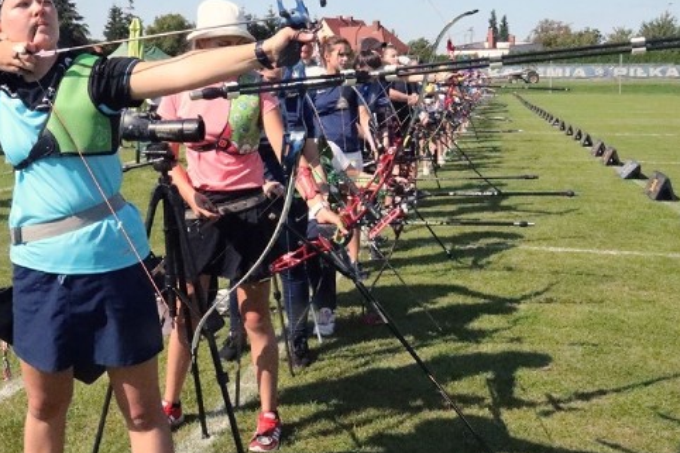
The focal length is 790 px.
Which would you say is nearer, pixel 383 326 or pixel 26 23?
pixel 26 23

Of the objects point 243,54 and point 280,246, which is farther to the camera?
point 280,246

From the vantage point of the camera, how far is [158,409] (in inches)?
99.9

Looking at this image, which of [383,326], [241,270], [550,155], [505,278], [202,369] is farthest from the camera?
[550,155]

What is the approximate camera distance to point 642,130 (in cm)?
2250

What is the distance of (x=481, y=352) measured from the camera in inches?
188

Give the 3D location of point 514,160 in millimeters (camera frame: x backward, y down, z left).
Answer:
(-15754, -1291, -3324)

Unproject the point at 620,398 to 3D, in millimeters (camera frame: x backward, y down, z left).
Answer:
(-4118, 840, -1360)

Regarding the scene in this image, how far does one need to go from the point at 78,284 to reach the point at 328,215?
4.22 ft

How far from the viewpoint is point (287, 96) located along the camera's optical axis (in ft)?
12.1

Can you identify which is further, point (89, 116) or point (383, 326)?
point (383, 326)

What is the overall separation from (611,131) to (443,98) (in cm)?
1033

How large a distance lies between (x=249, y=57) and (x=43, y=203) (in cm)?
82

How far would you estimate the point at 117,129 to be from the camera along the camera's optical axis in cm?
231

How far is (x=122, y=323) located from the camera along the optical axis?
2378mm

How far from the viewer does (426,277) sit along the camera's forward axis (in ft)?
21.6

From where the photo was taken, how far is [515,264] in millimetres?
6982

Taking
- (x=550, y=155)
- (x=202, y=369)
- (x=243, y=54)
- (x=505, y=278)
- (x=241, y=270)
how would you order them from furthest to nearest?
(x=550, y=155)
(x=505, y=278)
(x=202, y=369)
(x=241, y=270)
(x=243, y=54)

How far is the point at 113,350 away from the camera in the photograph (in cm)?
237

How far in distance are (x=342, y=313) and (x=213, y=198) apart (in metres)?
2.24

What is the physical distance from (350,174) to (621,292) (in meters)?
2.13

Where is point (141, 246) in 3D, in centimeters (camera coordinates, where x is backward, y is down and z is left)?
(-246, 6, 62)

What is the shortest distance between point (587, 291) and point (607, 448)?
261 cm
